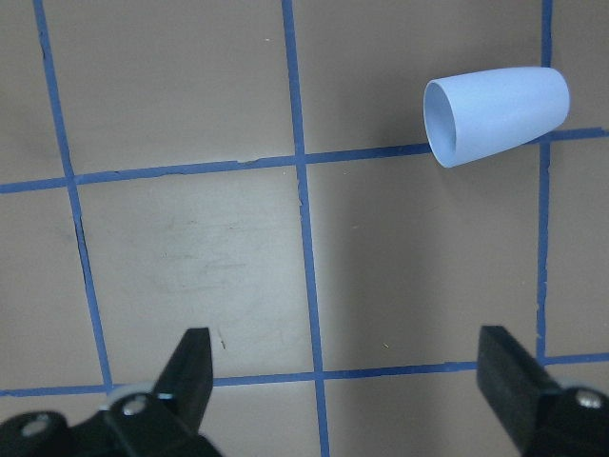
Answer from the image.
What's the range from the camera to the surface at x=56, y=18, in centimetres? A rough figure will do. Write numbers in words. Answer: Forty-three centimetres.
How far does the surface at x=162, y=429 lie from the point of view of this shot, in centimetres? A rough figure will do. Write numbers in words. Answer: Nine centimetres.
What depth does the camera see the surface at x=114, y=422 at, in centimetres? A rough figure will do. Write numbers in words. Answer: Nine centimetres.
Is the surface at x=414, y=342 out past 120 centimetres from the camera? Reply YES or NO. Answer: NO.
I'm wondering how far the surface at x=414, y=342 is from the surface at x=114, y=422. (Unit: centimetres) A rough figure will do. Write numbers in words. Answer: Forty-two centimetres.
Let me know the depth of the surface at x=159, y=212. (Unit: centimetres) A rough figure will do. Write numbers in words. Answer: Forty-six centimetres.
For the log: distance between the surface at x=159, y=212 and the surface at x=56, y=18, in centimetres? A rough figure will do. Write numbers in words. Answer: Twenty-one centimetres.
